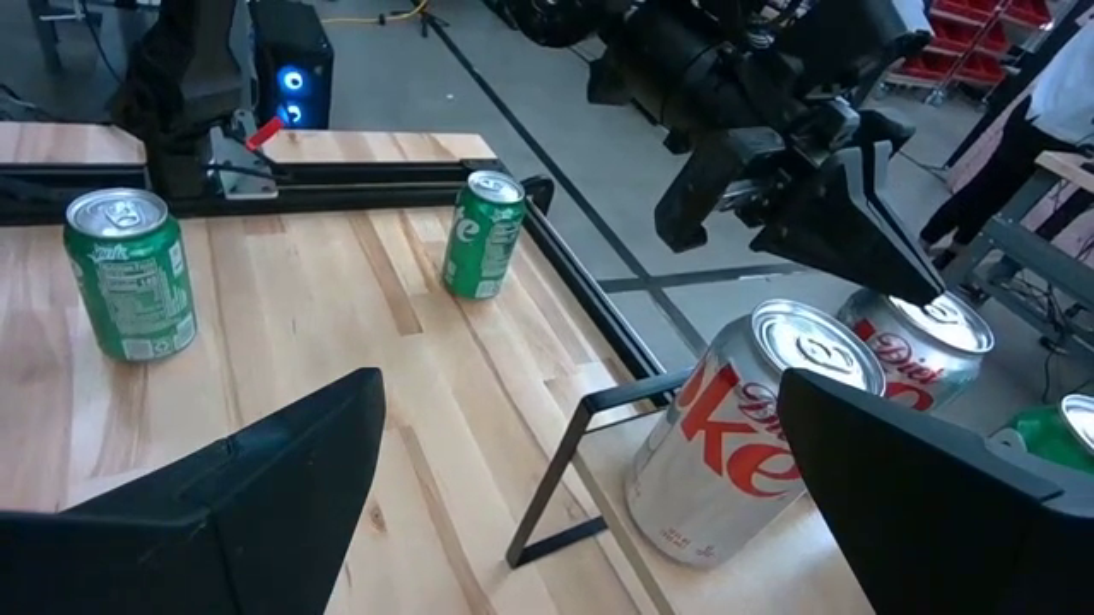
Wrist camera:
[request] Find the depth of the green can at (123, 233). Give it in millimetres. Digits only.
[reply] 349
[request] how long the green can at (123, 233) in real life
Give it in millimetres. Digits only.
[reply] 123
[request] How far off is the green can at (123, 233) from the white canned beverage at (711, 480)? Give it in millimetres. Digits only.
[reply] 375
